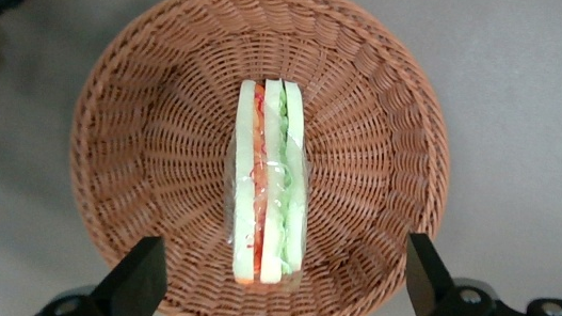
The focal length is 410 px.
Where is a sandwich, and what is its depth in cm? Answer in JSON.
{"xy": [270, 179], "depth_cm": 28.0}
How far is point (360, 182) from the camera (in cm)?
36.2
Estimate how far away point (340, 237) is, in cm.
37.5
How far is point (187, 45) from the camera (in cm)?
33.4
